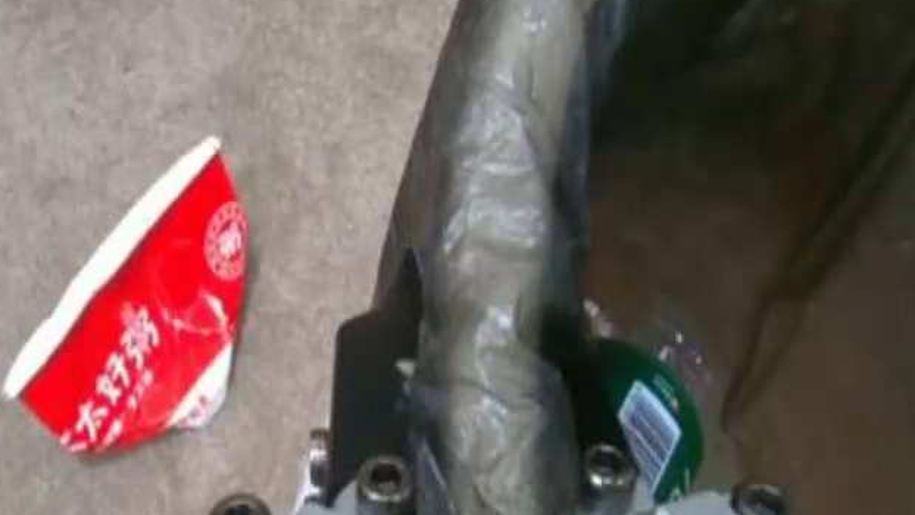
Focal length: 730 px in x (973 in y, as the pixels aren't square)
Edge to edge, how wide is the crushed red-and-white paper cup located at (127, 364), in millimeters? about 99 millimeters
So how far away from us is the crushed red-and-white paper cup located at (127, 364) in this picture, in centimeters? about 43.5 centimeters
